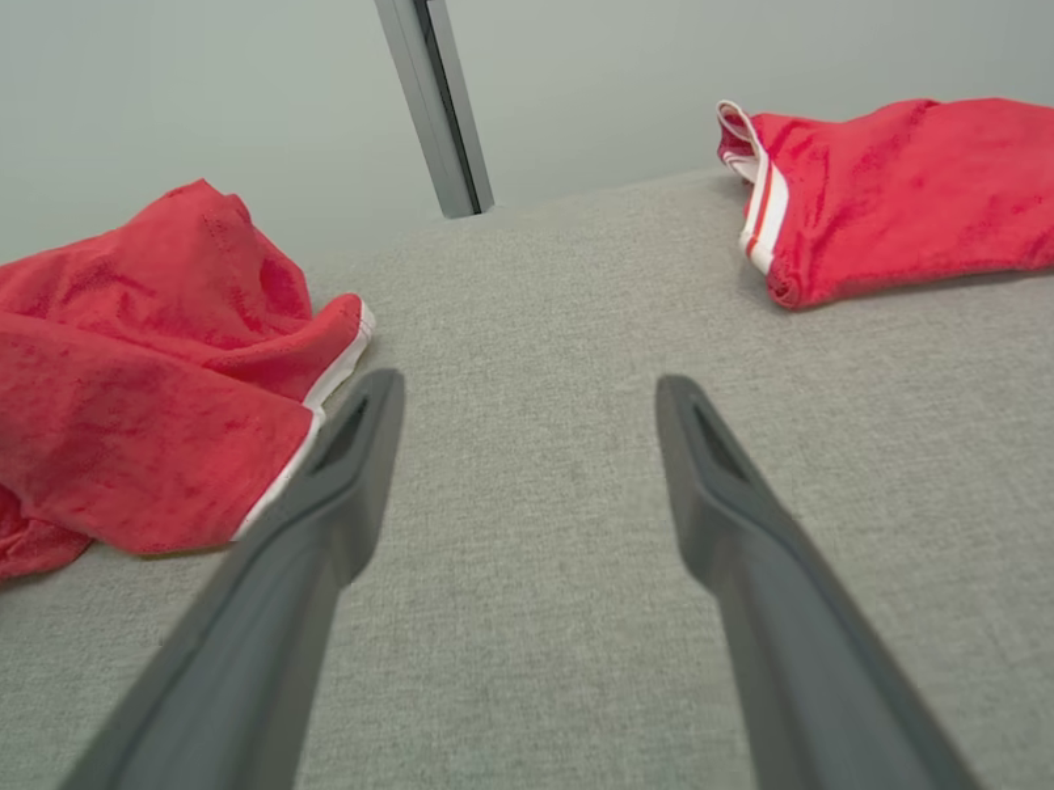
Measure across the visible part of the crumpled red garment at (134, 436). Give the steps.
Actual size ≈ 11.9 cm
Opposite edges: (60, 247), (180, 550)
Size in pixels = √((180 - 60)² + (550 - 247)²) = 326 px
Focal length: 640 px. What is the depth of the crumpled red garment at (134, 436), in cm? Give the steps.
Depth = focal length × actual size / size in pixels = 640 × 11.9 / 326 = 23.4 cm
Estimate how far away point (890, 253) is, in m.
0.278
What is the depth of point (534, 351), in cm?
29.2
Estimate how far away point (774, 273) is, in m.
0.273
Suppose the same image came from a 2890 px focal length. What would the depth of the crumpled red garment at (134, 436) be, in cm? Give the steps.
Depth = focal length × actual size / size in pixels = 2890 × 11.9 / 326 = 105.5 cm
